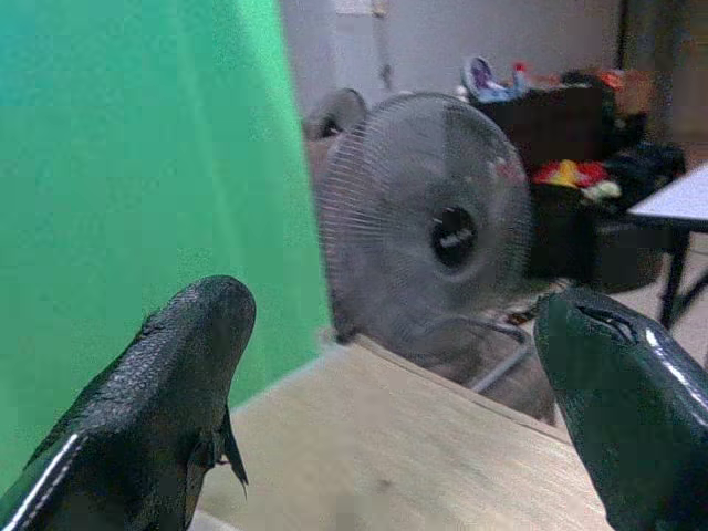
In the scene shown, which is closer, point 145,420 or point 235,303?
point 145,420

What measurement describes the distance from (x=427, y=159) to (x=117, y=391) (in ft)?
2.338

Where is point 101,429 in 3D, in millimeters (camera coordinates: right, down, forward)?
(-32, 21, 57)

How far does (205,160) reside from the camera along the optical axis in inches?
15.29

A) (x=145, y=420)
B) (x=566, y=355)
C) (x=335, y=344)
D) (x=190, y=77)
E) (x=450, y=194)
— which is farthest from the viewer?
(x=450, y=194)

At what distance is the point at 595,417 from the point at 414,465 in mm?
305

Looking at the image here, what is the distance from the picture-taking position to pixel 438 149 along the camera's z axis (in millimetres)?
741

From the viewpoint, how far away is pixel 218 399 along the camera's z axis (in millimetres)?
81

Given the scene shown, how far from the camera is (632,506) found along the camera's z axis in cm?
6.8

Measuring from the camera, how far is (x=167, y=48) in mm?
355

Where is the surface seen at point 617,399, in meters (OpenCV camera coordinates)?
(0.041, 0.021, 0.071)

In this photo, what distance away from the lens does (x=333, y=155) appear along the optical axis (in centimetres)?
66.1

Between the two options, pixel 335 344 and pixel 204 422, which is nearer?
pixel 204 422

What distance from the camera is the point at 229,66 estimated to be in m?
0.386

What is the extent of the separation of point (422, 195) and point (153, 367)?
0.694 meters

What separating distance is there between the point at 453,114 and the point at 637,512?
2.406ft

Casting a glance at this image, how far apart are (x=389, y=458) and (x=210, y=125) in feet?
1.033

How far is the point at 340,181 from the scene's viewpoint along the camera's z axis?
667 millimetres

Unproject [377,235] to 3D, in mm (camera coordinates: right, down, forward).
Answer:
(32, -47, 706)

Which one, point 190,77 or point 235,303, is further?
point 190,77

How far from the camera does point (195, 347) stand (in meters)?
0.072

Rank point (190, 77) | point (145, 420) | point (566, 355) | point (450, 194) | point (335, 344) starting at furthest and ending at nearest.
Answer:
point (450, 194) > point (335, 344) > point (190, 77) > point (566, 355) > point (145, 420)

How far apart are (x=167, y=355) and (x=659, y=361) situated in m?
0.074
